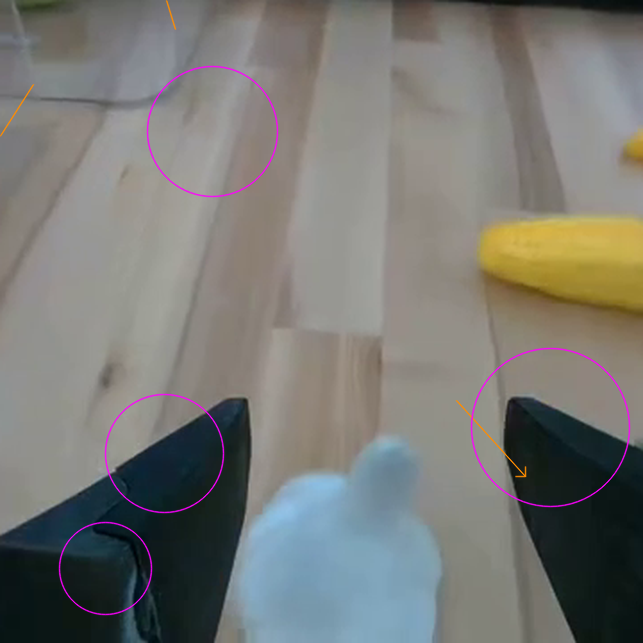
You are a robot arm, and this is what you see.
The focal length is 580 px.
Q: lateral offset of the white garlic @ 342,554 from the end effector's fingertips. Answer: Left: 0.006 meters
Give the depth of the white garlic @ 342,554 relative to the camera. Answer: 0.139 meters
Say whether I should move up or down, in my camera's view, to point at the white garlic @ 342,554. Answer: Down
